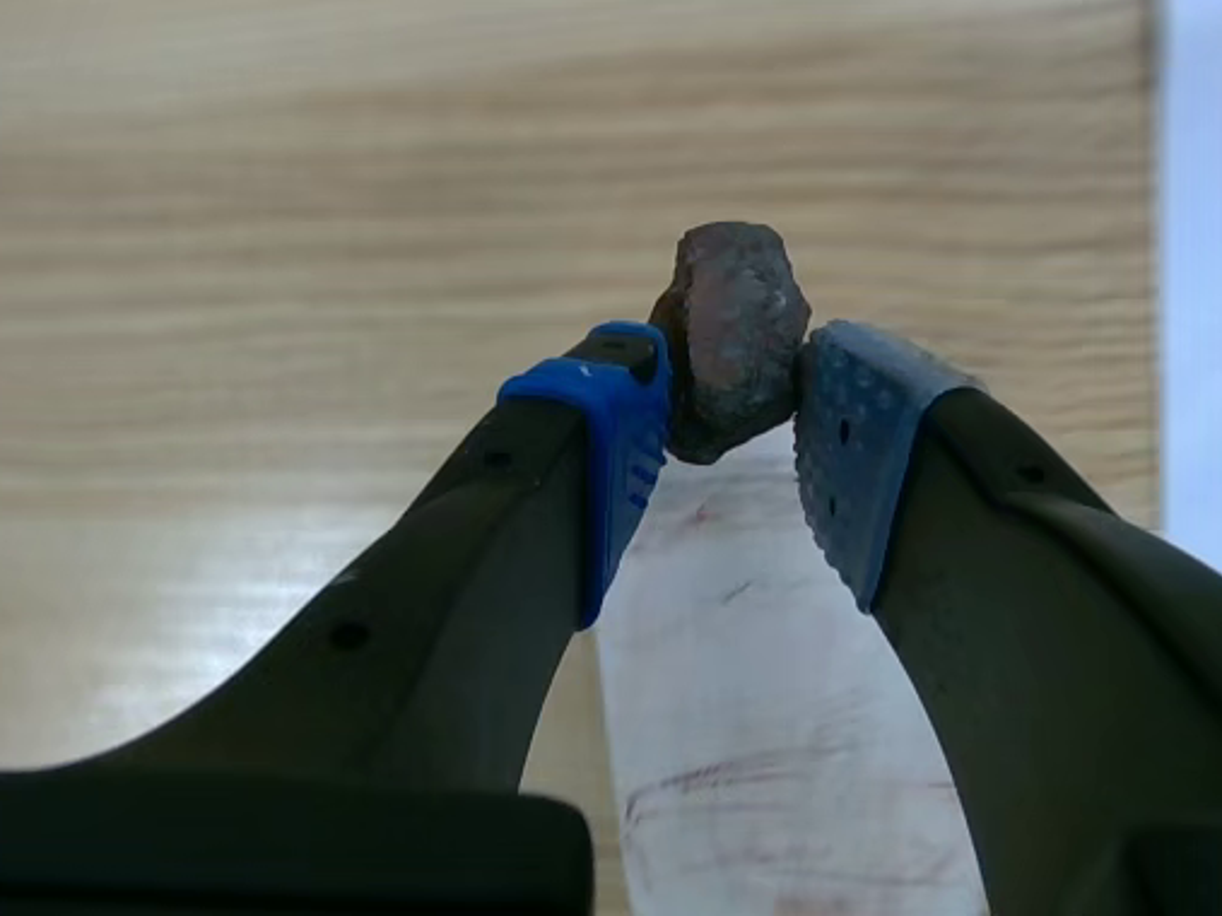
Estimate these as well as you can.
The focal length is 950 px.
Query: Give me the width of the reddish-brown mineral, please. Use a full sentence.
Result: The reddish-brown mineral is approximately 2.1 cm in width.
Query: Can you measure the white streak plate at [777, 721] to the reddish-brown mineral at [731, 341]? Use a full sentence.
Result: Between the white streak plate and the reddish-brown mineral, the distance is 7.1 cm.
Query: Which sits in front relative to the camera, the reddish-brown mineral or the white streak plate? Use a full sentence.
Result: For the reddish-brown mineral versus the white streak plate, closer to the camera is the reddish-brown mineral.
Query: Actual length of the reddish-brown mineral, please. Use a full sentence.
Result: The length of the reddish-brown mineral is about 3.4 cm.
